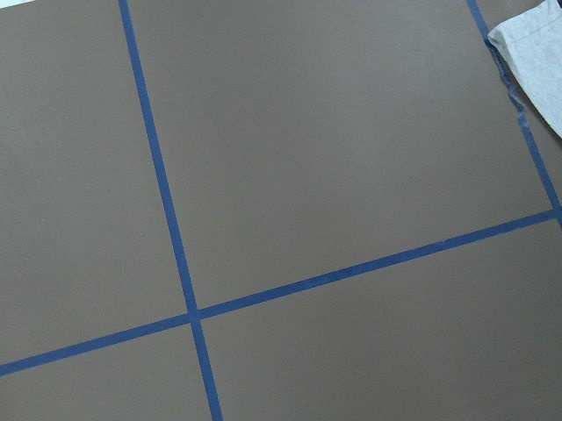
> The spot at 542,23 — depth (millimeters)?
approximately 477 mm
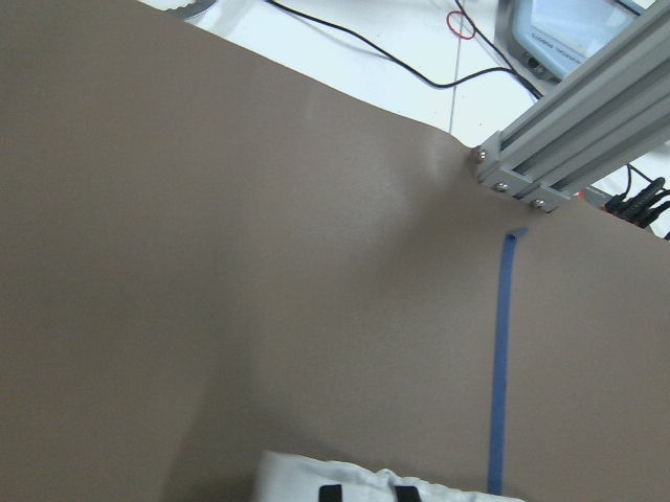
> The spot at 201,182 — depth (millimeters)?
approximately 274 mm
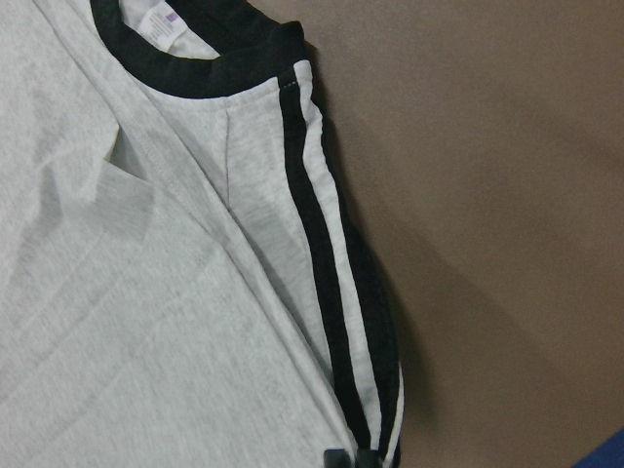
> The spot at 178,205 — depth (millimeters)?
approximately 234 mm
